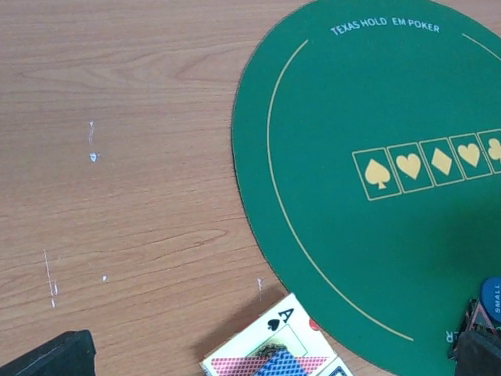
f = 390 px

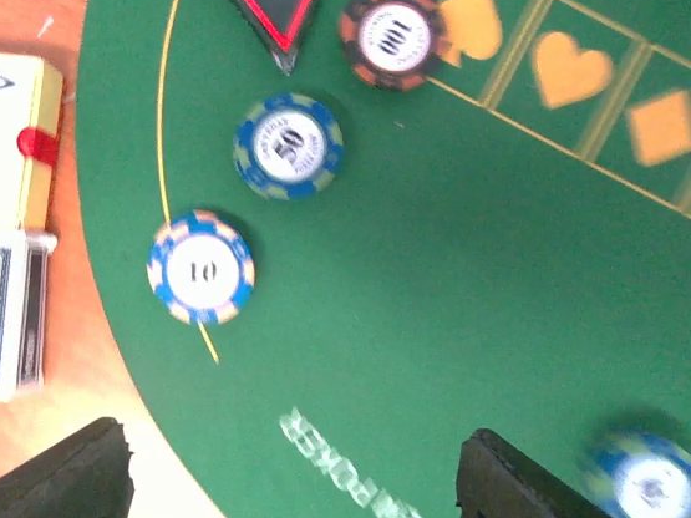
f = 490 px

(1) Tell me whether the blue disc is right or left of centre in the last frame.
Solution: right
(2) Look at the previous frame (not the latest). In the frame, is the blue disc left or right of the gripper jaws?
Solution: right
